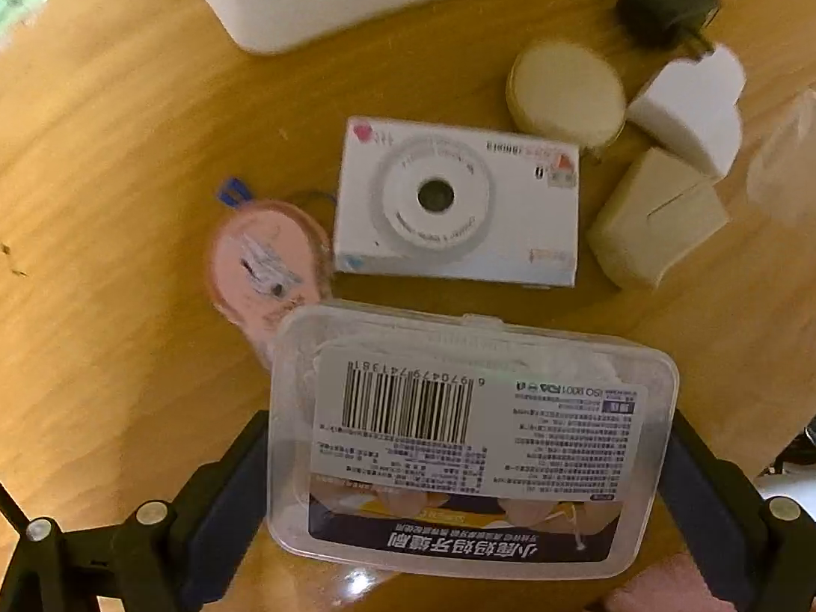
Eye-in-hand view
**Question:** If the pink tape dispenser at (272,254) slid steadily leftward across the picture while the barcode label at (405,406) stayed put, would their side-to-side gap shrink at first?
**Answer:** No.

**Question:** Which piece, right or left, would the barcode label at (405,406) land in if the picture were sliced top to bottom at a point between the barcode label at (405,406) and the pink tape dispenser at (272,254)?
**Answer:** Right.

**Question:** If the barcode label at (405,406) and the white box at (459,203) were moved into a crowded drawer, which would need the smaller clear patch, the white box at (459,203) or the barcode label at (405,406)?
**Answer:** The barcode label.

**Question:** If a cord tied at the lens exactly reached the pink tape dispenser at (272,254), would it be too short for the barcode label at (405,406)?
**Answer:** No.

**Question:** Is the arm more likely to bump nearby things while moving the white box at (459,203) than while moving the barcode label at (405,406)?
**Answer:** Yes.

